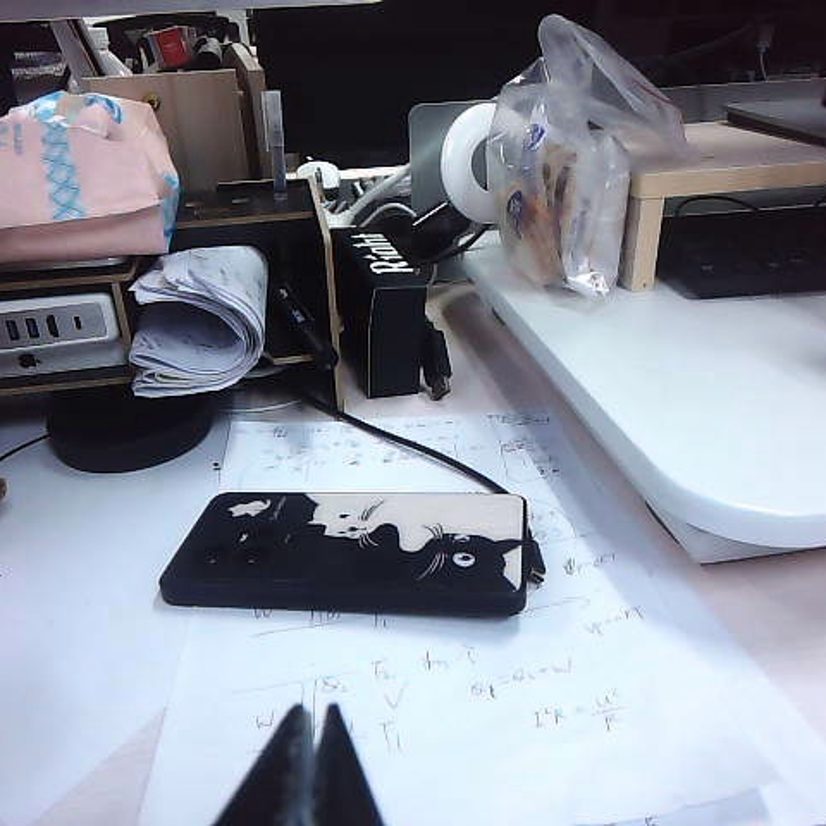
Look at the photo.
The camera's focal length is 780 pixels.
Which one is less deep in the scene, the black phone at pixel <312, 551> or the handwritten sheet at pixel <580, 709>? Answer: The handwritten sheet
Guess the length of the black phone at pixel <312, 551>. A rough figure will do. Answer: 168 mm
